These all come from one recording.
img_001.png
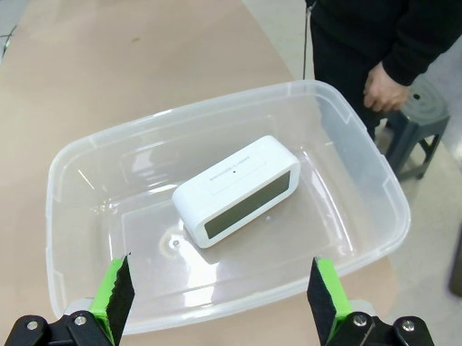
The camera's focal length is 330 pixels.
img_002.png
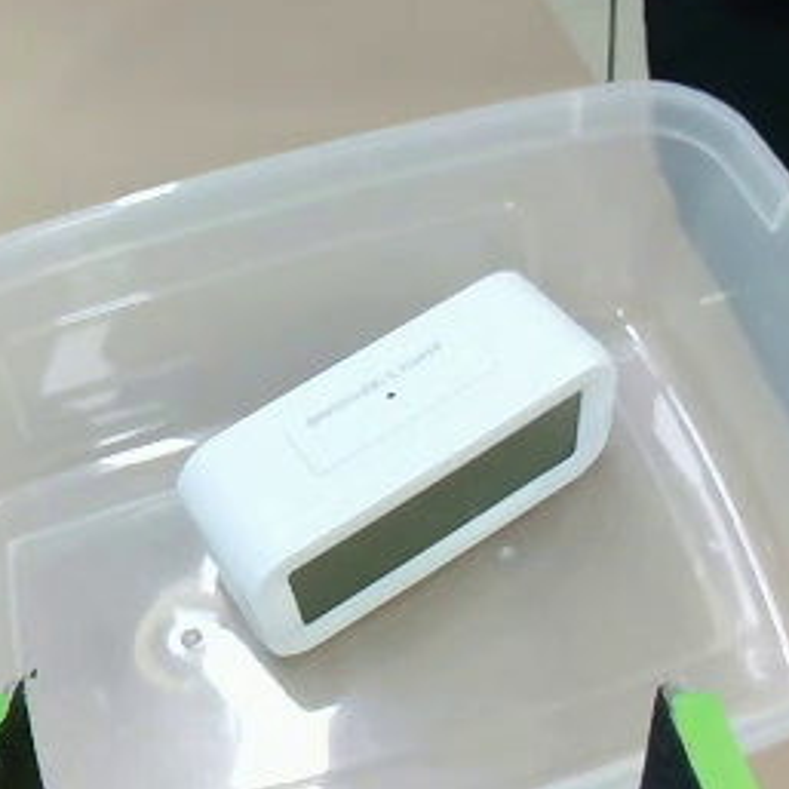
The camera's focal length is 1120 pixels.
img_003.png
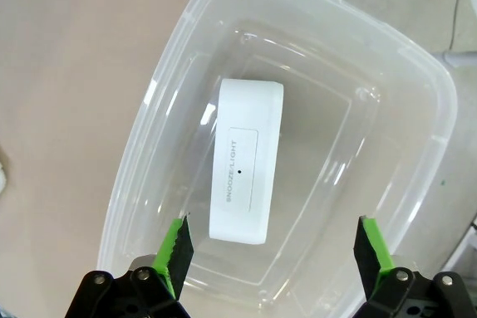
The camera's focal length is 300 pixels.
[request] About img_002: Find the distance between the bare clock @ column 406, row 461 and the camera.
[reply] The depth is 31.8 cm.
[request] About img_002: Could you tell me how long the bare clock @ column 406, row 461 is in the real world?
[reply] Estimated 13.3 cm.
